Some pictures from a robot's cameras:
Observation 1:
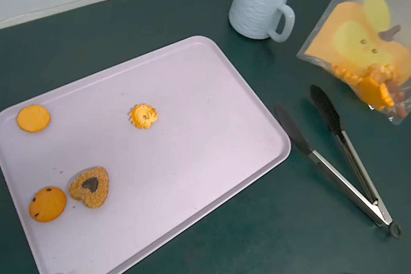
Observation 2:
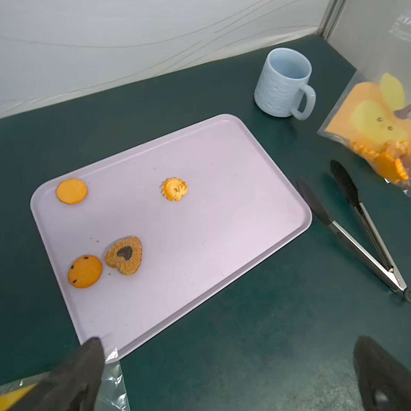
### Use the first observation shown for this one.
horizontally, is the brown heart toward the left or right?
Left

